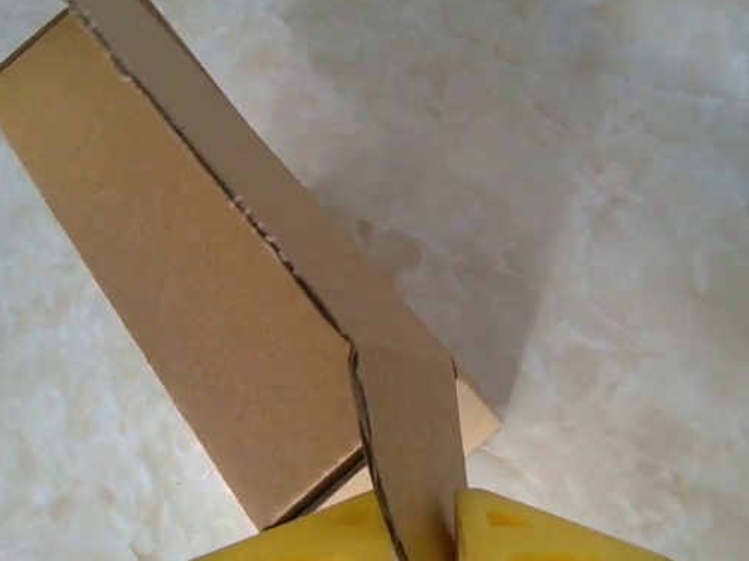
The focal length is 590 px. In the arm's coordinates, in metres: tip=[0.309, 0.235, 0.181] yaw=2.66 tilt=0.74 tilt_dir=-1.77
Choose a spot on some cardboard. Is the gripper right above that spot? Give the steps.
Cardboard: pixel (272, 333)
Where the gripper would land: (523, 472)
Error right in the picture ≈ -0.036 m
Error up in the picture ≈ 0.034 m
Picture right, in the arm's axes = (cos(yaw), sin(yaw)) = (cos(2.66), sin(2.66)) = (-0.886, 0.463)
Picture up, in the arm's axes = (-sin(yaw), cos(yaw)) = (-0.463, -0.886)
Move = error right * picture right + error up * picture up = -0.036 * (-0.886, 0.463) + 0.034 * (-0.463, -0.886) = (0.016, -0.047) m
New position = tip + move = (0.309, 0.235) + (0.016, -0.047) = (0.325, 0.188) m
Distance to move = sqrt(0.016^2 + (-0.047)^2) = 0.050 m
Lined up (within 0.02 m)? 0.050 >= 0.02, so no
